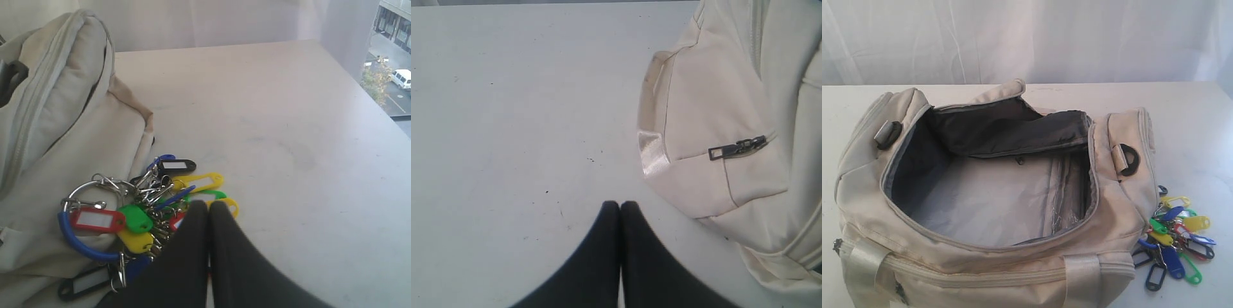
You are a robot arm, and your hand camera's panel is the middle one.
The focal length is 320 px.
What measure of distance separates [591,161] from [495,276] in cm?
14.0

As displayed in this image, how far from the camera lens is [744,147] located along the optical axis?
0.24 metres

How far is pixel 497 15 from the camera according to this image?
24.33 inches

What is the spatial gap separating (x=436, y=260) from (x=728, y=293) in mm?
228

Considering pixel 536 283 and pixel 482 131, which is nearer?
pixel 536 283

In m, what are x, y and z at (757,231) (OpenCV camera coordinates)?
(0.093, 0.060, 0.209)

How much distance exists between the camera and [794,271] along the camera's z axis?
19.7 centimetres

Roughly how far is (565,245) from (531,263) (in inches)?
1.17

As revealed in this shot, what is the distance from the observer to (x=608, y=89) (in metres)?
0.44

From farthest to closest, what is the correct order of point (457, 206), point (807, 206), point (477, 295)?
point (457, 206) > point (477, 295) > point (807, 206)

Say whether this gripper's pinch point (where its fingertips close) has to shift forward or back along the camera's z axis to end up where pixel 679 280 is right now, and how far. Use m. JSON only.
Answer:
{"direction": "back", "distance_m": 0.051}

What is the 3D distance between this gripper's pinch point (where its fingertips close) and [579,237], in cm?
16.4

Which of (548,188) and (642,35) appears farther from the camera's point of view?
(642,35)

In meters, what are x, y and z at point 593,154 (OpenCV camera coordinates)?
(-0.024, 0.016, 0.346)

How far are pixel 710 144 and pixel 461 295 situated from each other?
0.738 ft

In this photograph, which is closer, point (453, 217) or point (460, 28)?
point (453, 217)

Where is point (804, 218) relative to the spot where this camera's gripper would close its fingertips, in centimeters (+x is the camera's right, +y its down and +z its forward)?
(10.1, 1.1, 5.5)

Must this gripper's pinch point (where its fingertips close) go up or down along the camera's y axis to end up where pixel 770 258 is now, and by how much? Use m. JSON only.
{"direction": "down", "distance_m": 0.047}

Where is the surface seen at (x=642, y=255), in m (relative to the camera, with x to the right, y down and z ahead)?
(0.007, 0.029, 0.080)

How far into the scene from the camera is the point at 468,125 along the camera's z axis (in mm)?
383

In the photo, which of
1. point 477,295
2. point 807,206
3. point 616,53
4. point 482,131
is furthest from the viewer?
point 616,53

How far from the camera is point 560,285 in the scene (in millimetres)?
66

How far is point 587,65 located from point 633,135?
17.3 cm

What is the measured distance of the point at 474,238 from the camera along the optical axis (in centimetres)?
27.2

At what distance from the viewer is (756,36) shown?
0.18m

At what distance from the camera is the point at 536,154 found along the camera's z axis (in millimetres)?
345

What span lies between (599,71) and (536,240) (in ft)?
0.91
